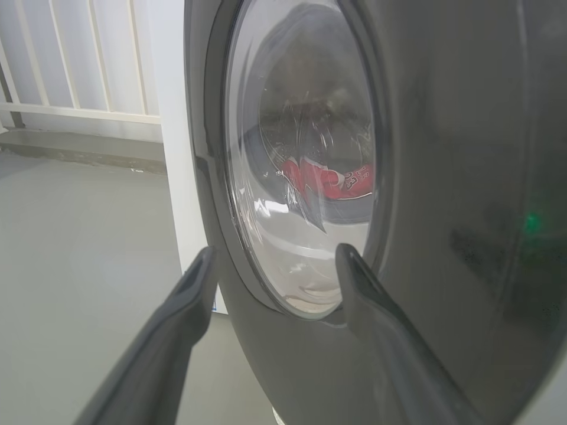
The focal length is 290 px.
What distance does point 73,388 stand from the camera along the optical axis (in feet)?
1.490

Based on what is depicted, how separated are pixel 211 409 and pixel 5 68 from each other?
1.515 metres

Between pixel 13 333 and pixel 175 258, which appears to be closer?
pixel 13 333

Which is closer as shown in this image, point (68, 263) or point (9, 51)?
point (68, 263)

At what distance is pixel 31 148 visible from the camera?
114.4cm

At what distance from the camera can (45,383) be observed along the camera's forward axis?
0.451 metres

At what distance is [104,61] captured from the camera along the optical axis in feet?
3.659

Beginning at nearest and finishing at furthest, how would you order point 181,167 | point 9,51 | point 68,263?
point 181,167 < point 68,263 < point 9,51

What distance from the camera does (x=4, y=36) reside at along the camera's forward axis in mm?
1073

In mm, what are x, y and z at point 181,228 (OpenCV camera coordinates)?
(-197, 31, 556)

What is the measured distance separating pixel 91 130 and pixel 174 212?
107.5cm

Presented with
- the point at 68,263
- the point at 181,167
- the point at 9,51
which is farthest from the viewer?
the point at 9,51

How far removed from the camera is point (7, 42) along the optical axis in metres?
1.088

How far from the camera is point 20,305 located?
1.831ft

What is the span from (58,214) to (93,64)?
2.174 ft

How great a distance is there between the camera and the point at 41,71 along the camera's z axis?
114.2 cm

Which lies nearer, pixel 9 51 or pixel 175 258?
pixel 175 258

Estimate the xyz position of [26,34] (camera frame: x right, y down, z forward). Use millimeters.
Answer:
(-985, -688, 1070)

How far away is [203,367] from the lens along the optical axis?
53.2cm

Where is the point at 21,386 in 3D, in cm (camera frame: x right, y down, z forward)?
(-43.4, 28.9, 43.7)

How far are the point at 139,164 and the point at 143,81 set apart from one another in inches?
12.75

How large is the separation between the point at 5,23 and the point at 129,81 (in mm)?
506

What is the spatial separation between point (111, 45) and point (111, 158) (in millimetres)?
424
